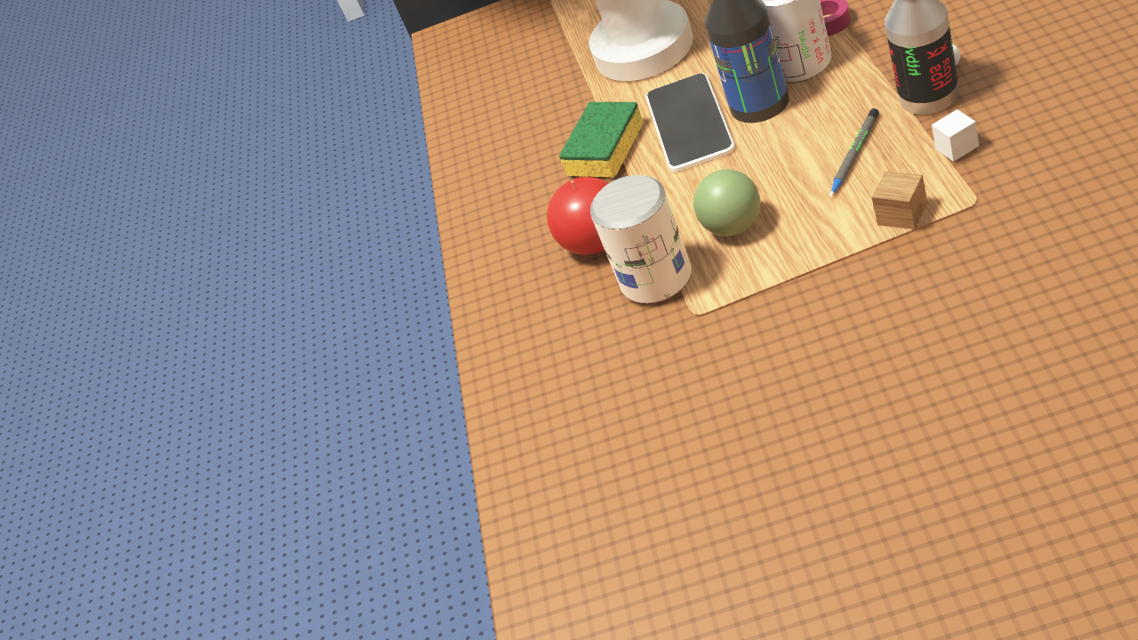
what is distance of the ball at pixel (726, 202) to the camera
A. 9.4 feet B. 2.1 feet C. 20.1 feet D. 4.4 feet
D
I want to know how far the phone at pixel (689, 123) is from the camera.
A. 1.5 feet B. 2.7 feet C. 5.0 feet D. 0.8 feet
C
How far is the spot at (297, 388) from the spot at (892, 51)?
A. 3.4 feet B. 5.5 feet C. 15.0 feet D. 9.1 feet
B
